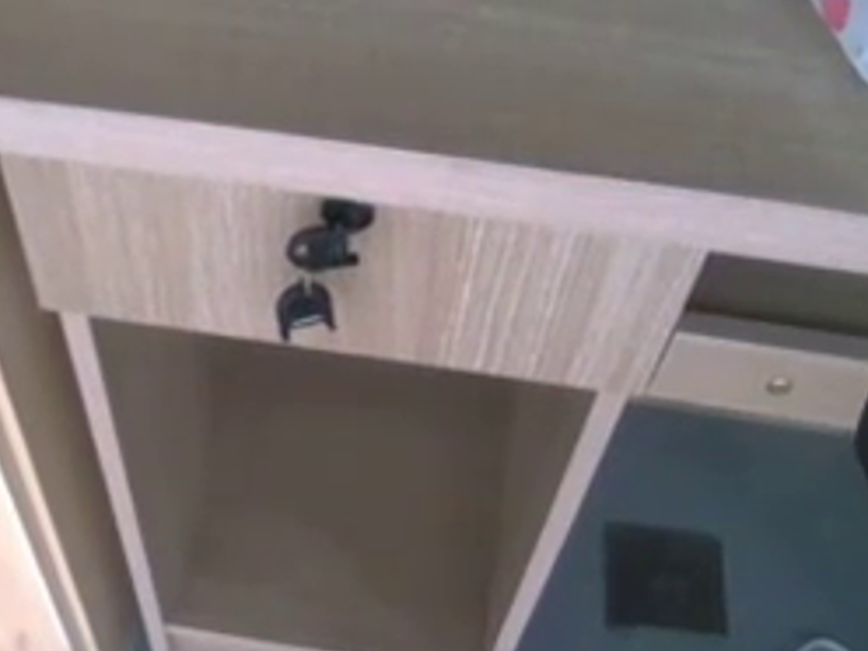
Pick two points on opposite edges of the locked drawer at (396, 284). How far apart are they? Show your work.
Actual size ≈ 28.7 cm
Edges: (23, 233), (675, 322)
Apparent size = √((675 - 23)² + (322 - 233)²) = 658 px
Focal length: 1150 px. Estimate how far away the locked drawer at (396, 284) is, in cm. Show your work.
Depth = focal length · actual size / apparent size = 1150 · 28.7 / 658 = 50.2 cm
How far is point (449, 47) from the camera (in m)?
0.440
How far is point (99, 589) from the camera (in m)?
0.865
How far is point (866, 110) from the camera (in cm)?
43.1
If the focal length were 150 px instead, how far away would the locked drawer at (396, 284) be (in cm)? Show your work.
Depth = focal length · actual size / apparent size = 150 · 28.7 / 658 = 6.5 cm
